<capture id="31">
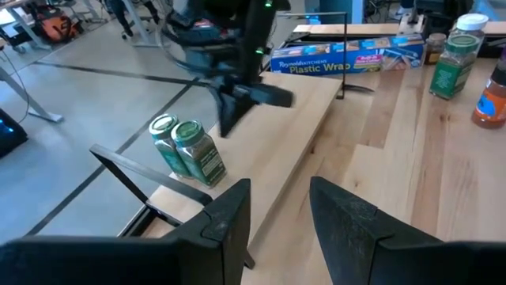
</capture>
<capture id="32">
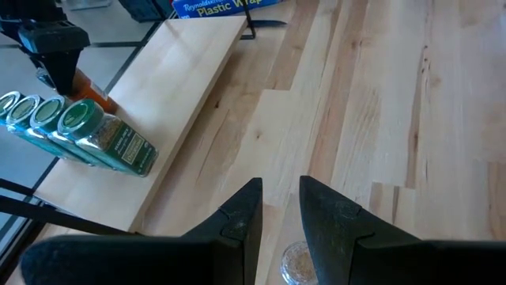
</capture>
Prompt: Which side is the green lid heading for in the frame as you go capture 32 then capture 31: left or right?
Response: Right

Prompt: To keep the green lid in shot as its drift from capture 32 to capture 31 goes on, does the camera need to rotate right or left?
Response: Right

